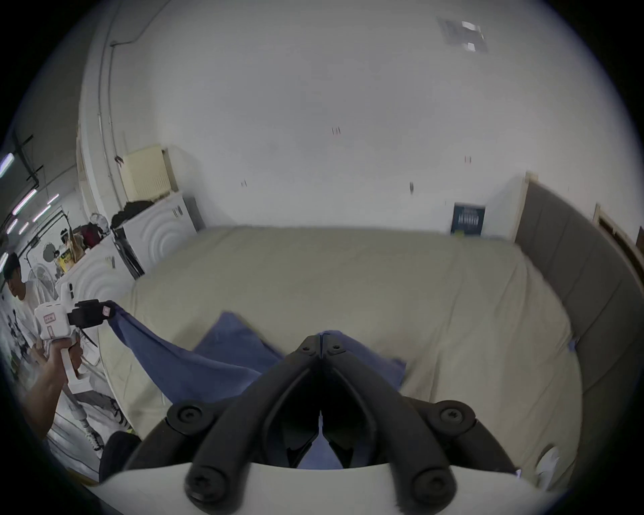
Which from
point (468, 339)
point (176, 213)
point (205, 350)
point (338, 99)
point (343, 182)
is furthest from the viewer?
point (176, 213)

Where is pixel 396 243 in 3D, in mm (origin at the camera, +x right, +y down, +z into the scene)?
(308, -61, 751)

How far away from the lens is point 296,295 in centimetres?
58.5

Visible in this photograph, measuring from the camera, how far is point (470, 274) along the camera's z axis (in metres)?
0.514

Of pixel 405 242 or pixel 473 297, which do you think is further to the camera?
pixel 405 242

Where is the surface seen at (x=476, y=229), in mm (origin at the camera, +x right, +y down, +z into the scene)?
(792, -144, 762)

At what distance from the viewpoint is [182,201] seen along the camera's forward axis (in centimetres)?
120.9

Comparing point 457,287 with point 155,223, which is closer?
point 457,287

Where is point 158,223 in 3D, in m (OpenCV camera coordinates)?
(-1.180, -0.251, 1.030)

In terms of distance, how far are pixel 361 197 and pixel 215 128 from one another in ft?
3.444

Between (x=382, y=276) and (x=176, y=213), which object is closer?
(x=382, y=276)

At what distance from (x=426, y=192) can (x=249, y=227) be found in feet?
3.407

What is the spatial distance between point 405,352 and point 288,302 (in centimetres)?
35.8

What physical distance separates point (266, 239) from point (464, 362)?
3.121ft

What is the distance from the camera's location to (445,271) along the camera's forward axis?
56.1cm

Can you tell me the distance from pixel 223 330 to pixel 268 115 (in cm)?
102.7

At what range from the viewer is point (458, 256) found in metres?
0.608

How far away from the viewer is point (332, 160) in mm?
857

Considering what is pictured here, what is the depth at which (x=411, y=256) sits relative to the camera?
0.660m

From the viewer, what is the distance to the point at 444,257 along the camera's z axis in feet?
2.038

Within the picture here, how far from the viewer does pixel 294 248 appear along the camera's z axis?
833 mm

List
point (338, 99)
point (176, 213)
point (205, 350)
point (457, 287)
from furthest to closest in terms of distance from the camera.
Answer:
point (176, 213), point (338, 99), point (457, 287), point (205, 350)

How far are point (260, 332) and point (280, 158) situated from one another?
879 mm
